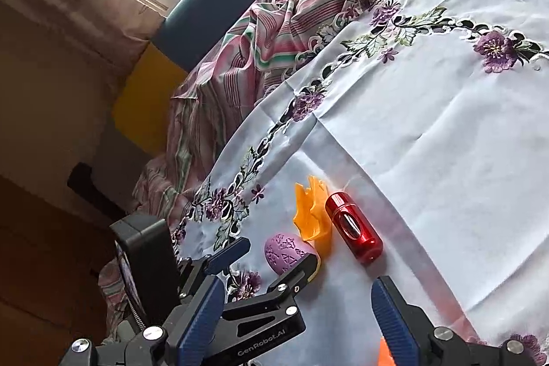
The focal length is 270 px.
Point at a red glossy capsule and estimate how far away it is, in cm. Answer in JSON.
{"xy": [365, 243], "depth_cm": 20.2}
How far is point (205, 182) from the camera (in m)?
0.545
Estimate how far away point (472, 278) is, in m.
0.145
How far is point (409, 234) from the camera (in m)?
0.197
